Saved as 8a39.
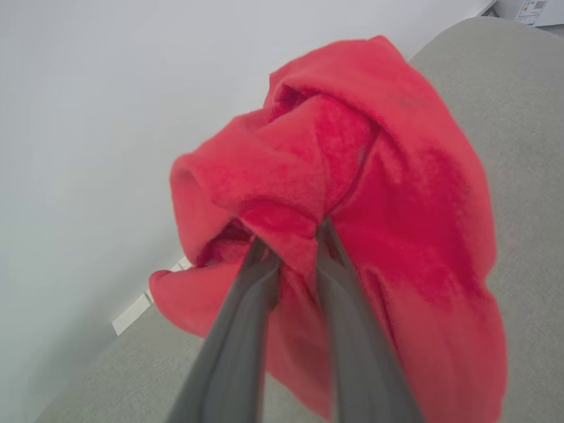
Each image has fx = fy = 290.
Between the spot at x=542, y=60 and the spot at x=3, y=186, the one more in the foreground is the spot at x=3, y=186.
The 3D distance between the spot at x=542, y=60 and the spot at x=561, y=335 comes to 19.2 inches.
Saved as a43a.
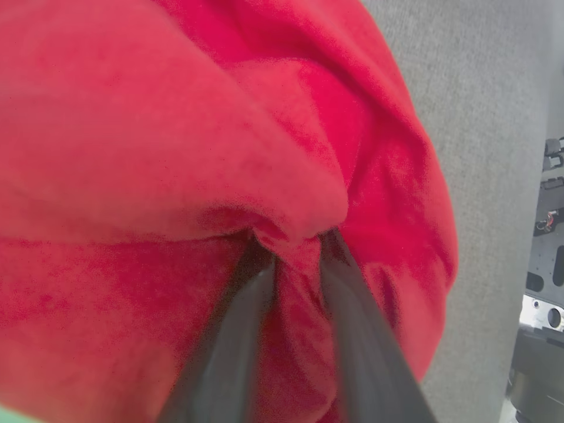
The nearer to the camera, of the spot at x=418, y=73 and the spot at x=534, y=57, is the spot at x=418, y=73.
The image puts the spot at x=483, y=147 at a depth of 5.5 inches.
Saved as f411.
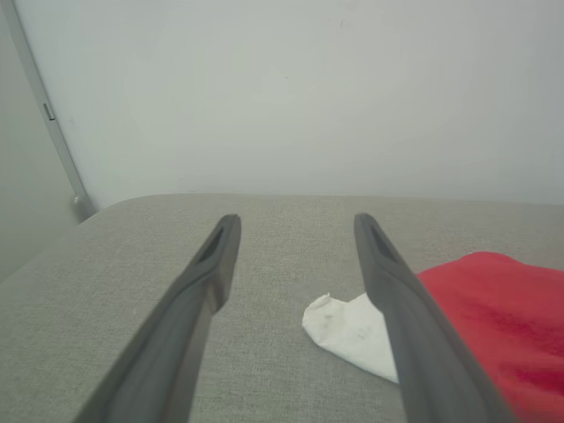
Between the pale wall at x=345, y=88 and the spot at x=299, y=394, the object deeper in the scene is the pale wall at x=345, y=88.
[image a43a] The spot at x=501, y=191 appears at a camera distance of 5.7 inches.
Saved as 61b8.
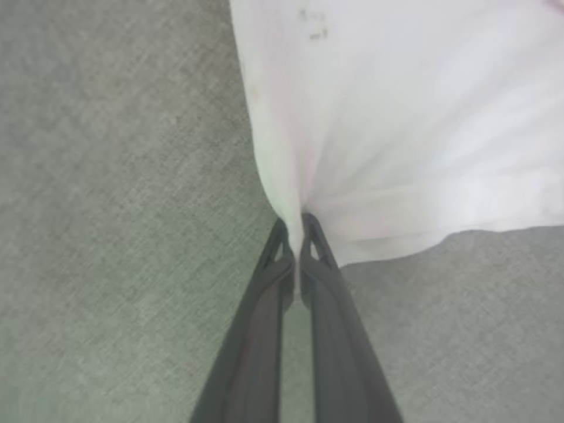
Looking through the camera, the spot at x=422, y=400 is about 4.9 inches away.
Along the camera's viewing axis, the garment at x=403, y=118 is 3.5 inches out.
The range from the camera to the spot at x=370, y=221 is 3.9 inches.
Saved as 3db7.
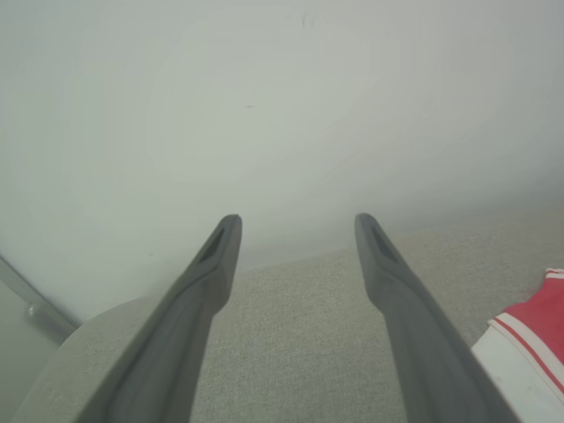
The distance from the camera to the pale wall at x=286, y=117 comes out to 17.1 inches.
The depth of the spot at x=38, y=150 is 18.1 inches.
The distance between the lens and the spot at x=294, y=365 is 9.9 inches.
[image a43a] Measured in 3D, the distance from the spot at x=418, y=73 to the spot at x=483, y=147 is 2.2 inches.
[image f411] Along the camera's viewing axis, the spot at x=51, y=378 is 8.8 inches out.
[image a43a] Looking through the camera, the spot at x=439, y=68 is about 5.2 inches away.
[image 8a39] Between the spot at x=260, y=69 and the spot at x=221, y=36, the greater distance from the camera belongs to the spot at x=260, y=69.
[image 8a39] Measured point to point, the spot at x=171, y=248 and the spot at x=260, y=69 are 14.9 inches apart.
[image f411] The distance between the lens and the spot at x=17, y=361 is 9.4 inches.
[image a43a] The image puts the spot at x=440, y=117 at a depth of 5.1 inches.
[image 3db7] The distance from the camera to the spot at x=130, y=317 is 14.8 inches.
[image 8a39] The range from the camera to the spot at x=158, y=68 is 14.0 inches.
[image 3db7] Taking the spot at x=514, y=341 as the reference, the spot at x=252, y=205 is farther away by 12.1 inches.
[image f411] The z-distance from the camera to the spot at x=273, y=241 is 13.8 inches.
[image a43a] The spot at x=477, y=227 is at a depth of 5.4 inches.
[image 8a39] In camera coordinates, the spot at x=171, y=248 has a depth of 23.2 inches.
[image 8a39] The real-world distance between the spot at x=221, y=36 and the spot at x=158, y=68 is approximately 3.6 inches.
